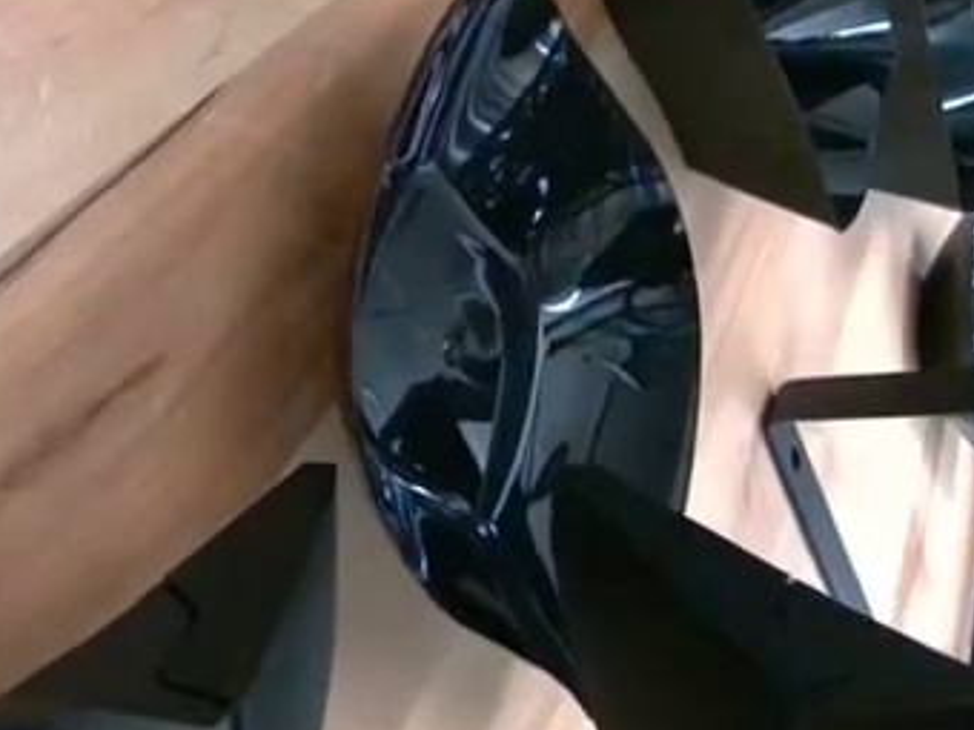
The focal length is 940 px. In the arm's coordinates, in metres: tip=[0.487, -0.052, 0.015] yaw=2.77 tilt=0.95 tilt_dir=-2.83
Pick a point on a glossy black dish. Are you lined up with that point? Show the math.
Glossy black dish: at (528, 322)
Spot straight below the gripper: (461, 496)
Error right in the image ≈ 0.013 m
Error up in the image ≈ 0.022 m
Image right, in the arm's axes = (cos(yaw), sin(yaw)) = (cos(2.77), sin(2.77)) = (-0.932, 0.363)
Image up, in the arm's axes = (-sin(yaw), cos(yaw)) = (-0.363, -0.932)
Move = error right × image right + error up × image up = 0.013 × (-0.932, 0.363) + 0.022 × (-0.363, -0.932) = (-0.020, -0.016) m
Target = tip + move = (0.487, -0.052) + (-0.020, -0.016) = (0.467, -0.068) m
Distance to move = √((-0.020)² + (-0.016)²) = 0.026 m
Lined up (within 0.02 m)? 0.026 ≥ 0.02, so no
